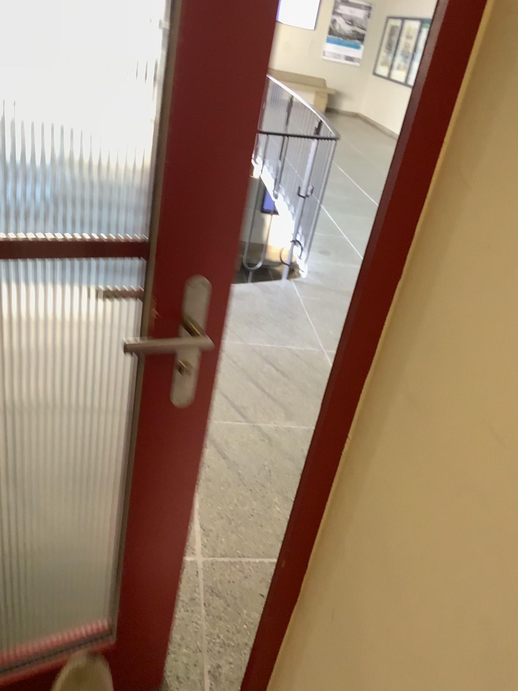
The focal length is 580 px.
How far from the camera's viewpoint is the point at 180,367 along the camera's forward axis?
2.91 ft

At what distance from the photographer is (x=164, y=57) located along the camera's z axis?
69 cm

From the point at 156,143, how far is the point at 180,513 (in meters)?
0.65

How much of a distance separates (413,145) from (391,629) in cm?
35

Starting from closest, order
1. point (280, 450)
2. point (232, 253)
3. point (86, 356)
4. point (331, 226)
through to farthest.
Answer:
point (232, 253) → point (86, 356) → point (280, 450) → point (331, 226)

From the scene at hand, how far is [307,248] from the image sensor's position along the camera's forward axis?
3.85m

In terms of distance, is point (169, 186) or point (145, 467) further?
point (145, 467)

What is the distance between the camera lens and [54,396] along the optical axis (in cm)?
153

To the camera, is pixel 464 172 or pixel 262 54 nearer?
pixel 464 172

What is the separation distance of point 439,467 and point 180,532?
82 centimetres

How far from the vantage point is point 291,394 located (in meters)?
2.60

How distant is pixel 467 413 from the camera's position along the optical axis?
1.14ft

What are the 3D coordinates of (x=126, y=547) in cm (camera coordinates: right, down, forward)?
(-25, 38, 107)

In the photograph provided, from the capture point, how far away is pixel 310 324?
10.7 feet

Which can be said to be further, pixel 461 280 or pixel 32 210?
pixel 32 210

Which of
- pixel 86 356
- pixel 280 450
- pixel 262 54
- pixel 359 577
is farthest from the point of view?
pixel 280 450

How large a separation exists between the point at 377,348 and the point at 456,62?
0.72 ft

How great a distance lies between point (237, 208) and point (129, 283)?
0.48m

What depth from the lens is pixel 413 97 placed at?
1.43 feet

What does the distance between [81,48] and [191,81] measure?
130 mm

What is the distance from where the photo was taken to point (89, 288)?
1.29 meters

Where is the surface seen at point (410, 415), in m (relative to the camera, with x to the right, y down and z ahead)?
(0.11, 0.05, 0.42)

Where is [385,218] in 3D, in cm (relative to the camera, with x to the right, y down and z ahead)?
(10, -10, 45)
